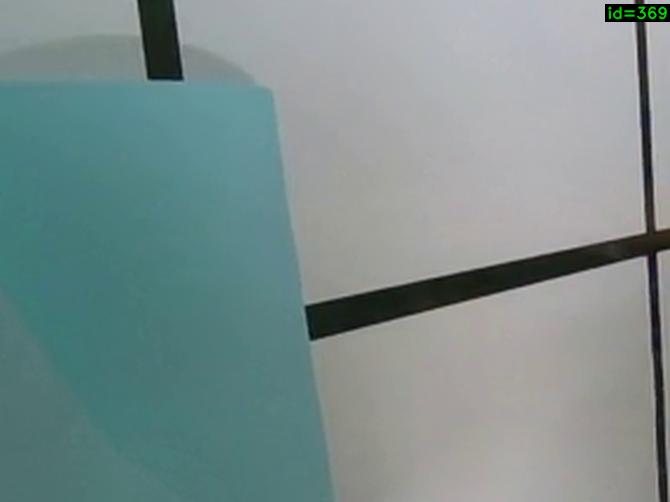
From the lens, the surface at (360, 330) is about 109 mm away.
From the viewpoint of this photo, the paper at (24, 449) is 80 mm away.
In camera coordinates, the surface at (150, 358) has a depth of 88 mm.
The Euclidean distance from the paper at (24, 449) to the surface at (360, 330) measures 42 mm.
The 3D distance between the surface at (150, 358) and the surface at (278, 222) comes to 21 mm.
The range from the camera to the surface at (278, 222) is 101 mm.
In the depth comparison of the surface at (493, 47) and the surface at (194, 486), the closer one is the surface at (194, 486).
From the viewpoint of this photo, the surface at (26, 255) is 80 mm away.
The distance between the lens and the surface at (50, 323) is 82 mm.
